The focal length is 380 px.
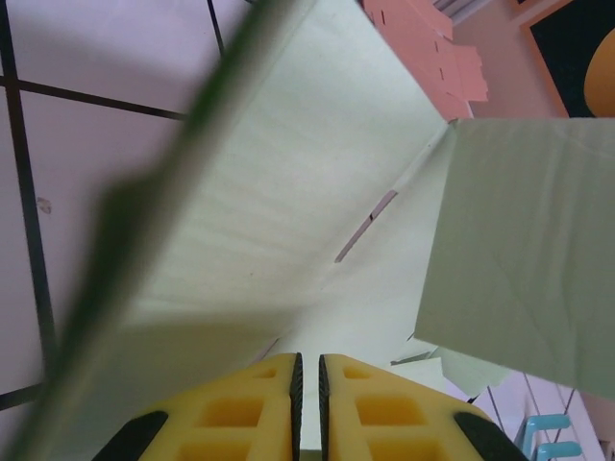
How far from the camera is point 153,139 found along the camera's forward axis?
16.0 centimetres

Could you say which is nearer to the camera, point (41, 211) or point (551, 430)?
point (41, 211)

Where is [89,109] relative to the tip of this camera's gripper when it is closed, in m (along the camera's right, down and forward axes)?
(-0.084, -0.081, 0.050)

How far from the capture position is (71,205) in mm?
129

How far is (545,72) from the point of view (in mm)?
577

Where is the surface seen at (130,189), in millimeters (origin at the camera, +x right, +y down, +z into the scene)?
(-68, -17, 146)

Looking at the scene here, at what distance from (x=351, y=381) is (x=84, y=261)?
99mm

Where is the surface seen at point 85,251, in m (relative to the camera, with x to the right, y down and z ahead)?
(-0.074, 0.006, 0.127)

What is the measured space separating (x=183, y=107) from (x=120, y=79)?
0.094 feet

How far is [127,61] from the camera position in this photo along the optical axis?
0.163 metres

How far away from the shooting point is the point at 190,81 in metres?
0.186

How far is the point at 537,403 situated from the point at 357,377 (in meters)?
0.405

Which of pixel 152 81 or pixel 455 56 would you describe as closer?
pixel 152 81

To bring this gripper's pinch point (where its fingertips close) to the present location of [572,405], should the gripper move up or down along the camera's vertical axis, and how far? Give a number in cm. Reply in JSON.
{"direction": "down", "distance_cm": 18.1}

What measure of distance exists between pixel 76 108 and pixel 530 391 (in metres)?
0.446

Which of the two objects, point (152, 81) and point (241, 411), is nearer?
point (241, 411)

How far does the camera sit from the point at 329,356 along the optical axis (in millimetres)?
87

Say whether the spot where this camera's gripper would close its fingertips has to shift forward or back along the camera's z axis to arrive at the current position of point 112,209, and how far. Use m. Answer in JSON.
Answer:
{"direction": "forward", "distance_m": 0.045}

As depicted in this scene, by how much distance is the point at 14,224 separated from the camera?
11.5 centimetres

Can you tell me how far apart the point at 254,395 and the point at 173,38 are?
0.181m

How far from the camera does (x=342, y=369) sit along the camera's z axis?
0.264 feet

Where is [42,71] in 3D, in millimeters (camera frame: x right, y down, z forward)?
(-95, -58, 136)

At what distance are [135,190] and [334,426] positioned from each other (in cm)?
12.2

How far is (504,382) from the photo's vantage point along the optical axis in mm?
342

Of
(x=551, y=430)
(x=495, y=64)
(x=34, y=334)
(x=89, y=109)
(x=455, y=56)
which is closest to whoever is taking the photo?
(x=34, y=334)

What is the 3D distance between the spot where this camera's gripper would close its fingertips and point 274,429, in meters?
0.035

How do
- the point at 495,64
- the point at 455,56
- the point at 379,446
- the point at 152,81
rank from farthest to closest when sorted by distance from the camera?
the point at 495,64
the point at 455,56
the point at 152,81
the point at 379,446
